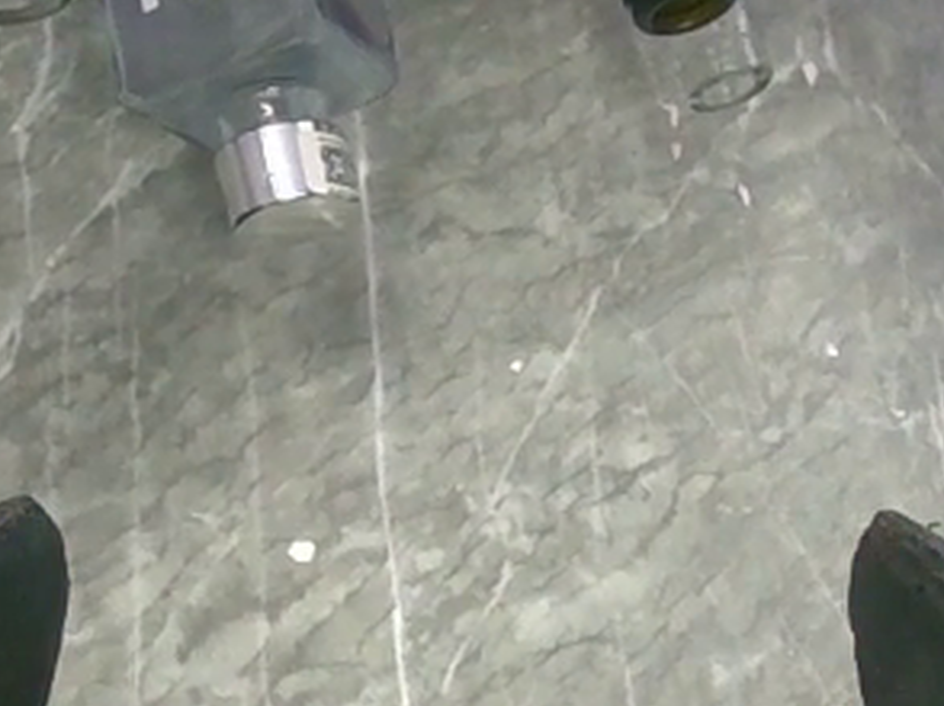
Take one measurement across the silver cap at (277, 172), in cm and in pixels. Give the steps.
Real span ≈ 3.3 cm
Edge pixels: (218, 184), (347, 159)
Span in pixels = √((347 − 218)² + (184 − 159)²) = 131 px
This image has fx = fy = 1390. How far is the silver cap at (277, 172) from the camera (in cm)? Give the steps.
Distance from the camera = focal length × real span / span in pixels = 1390 × 3.3 / 131 = 35.0 cm
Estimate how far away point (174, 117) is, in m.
0.36
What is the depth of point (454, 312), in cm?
45.2
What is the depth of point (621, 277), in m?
0.49
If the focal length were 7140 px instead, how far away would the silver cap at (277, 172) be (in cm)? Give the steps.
Distance from the camera = focal length × real span / span in pixels = 7140 × 3.3 / 131 = 179.9 cm
